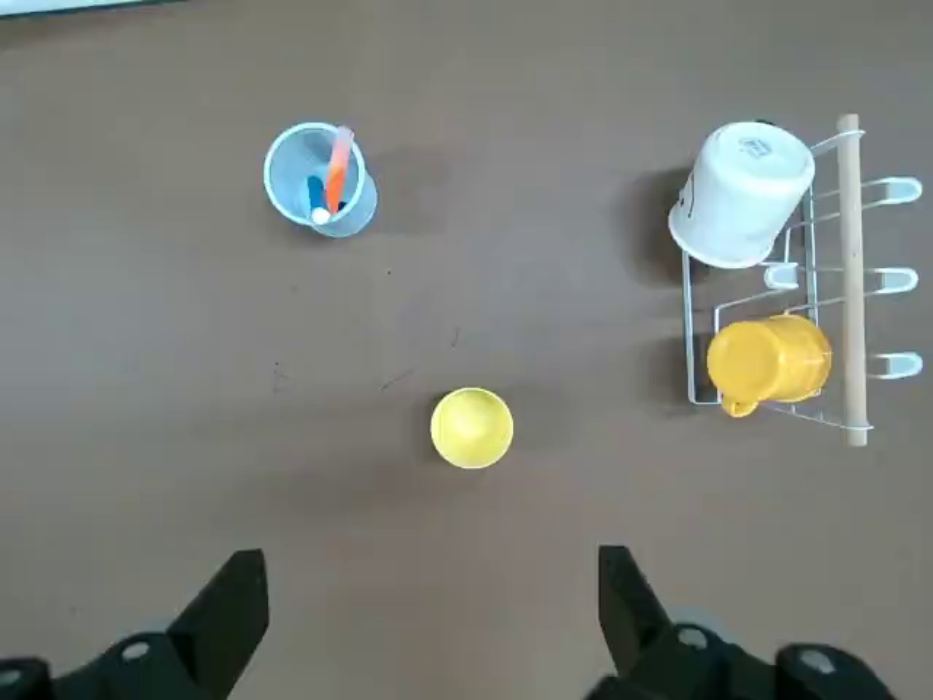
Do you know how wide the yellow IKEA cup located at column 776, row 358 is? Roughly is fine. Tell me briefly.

Somewhere near 0.10 m.

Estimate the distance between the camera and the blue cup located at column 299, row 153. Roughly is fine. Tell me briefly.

0.53 m from the camera.

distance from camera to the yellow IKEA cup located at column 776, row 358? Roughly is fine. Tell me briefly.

I'd say 0.43 m.

